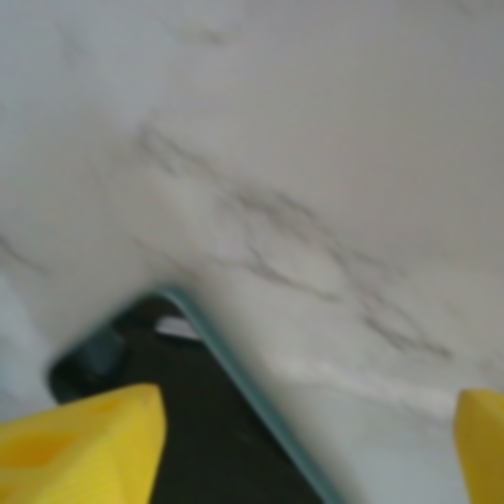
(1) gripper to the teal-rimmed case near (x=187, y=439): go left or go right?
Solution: left
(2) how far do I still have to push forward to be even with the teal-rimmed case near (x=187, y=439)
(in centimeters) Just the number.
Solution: 4.1
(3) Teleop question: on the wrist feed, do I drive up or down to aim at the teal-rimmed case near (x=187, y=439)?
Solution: down
